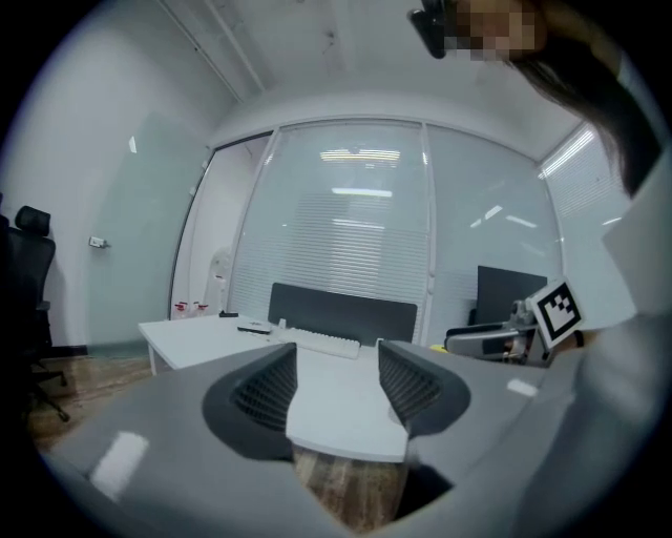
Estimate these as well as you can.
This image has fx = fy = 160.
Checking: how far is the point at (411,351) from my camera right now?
approximately 3.3 in
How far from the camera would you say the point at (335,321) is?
approximately 30.5 in
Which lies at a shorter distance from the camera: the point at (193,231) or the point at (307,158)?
the point at (307,158)
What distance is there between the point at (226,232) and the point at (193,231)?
approximately 20.5 in
